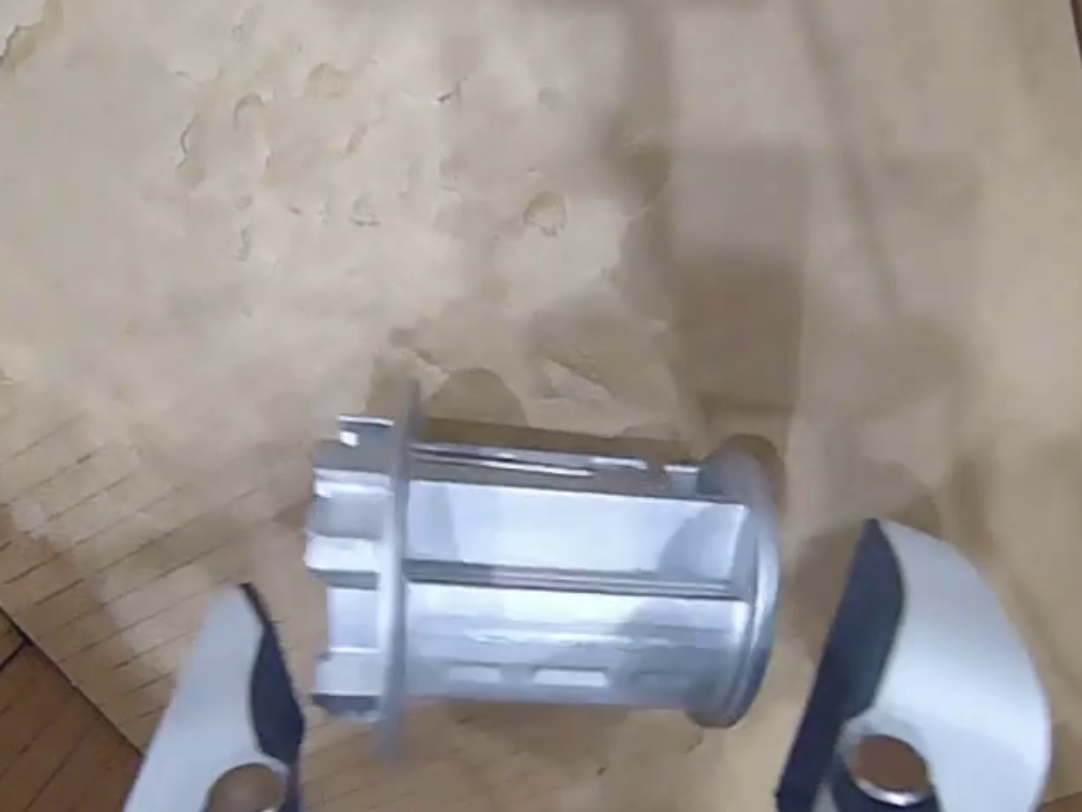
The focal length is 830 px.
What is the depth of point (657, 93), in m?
0.121
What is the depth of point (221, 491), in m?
0.154
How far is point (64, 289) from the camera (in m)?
0.135
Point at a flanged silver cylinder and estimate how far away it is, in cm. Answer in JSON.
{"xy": [564, 566], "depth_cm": 12.1}
